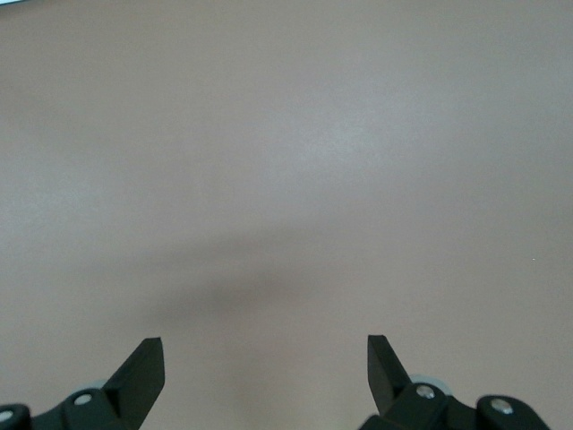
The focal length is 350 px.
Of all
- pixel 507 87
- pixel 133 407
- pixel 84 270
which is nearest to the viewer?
pixel 133 407

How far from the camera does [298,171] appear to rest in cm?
60.2

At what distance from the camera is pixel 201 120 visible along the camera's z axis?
597mm

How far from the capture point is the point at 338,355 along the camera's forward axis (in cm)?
63.2

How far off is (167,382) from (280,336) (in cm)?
23.3

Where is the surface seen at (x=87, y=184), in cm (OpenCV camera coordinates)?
(-36.0, -5.6, 61.4)

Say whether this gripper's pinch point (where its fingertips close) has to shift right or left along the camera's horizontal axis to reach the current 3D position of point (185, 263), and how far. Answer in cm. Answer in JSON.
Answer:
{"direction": "left", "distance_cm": 17.5}

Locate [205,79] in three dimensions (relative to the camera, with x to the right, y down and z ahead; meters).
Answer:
(-0.142, -0.234, 0.590)

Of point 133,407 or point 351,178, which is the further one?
point 351,178

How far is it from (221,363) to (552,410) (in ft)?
2.02

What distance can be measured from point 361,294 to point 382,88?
1.178ft

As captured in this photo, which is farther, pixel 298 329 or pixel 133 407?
pixel 298 329

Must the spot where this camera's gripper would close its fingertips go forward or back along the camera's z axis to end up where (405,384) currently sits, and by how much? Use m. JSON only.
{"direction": "back", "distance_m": 0.051}

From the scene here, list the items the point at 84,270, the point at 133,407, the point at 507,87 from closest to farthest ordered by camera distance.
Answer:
1. the point at 133,407
2. the point at 507,87
3. the point at 84,270

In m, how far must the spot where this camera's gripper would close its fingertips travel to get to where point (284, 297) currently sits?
0.47

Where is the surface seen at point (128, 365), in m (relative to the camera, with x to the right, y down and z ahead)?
(-0.058, 0.054, 0.125)

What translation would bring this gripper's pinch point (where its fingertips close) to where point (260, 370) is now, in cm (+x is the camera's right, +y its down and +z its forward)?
(-4.0, 22.5, 47.5)

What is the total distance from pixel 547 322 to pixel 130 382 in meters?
0.73

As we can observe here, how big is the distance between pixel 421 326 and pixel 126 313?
53.9 cm

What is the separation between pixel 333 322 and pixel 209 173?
346 millimetres

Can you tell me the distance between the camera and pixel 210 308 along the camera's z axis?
630 millimetres

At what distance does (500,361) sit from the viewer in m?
0.63

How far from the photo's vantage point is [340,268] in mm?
616

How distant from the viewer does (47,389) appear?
0.65 meters

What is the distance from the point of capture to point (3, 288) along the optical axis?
63.6cm

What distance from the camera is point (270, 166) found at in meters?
0.60
